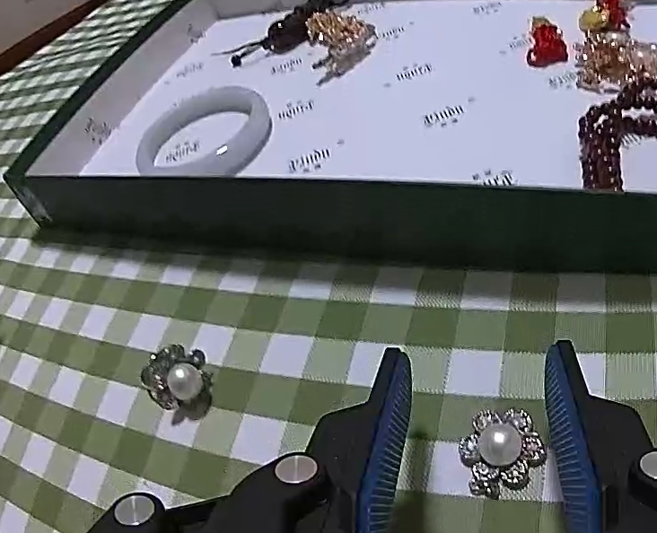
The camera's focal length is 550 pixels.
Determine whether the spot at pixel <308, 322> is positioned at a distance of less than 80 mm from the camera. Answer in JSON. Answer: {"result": false}
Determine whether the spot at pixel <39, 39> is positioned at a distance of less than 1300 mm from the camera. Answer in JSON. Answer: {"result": false}
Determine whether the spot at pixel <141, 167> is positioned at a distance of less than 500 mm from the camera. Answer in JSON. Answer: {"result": true}
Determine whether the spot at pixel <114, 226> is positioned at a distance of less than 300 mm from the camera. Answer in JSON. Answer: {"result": true}
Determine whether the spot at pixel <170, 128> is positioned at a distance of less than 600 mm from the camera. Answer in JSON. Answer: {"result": true}
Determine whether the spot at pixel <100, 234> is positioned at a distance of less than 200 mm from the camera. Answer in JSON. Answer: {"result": false}
